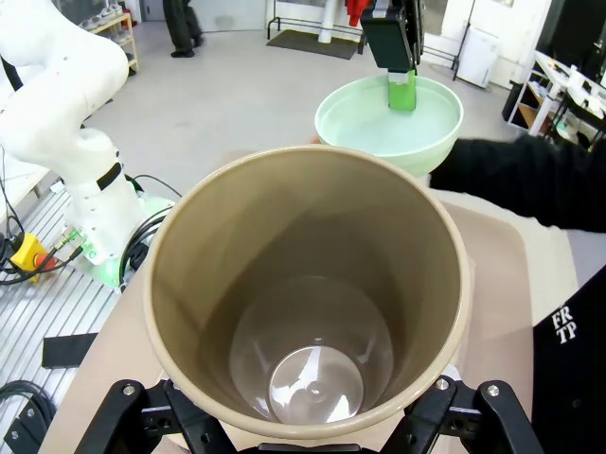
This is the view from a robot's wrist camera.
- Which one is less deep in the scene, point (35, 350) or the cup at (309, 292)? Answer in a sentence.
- I'd say the cup at (309, 292).
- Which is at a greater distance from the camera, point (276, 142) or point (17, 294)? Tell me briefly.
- Farther: point (276, 142)
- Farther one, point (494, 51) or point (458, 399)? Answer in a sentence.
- The farther one is point (494, 51).
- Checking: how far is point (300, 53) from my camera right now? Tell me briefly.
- Roughly 3035 mm from the viewpoint.
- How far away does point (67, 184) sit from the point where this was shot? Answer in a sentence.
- The camera is 478 mm from point (67, 184).
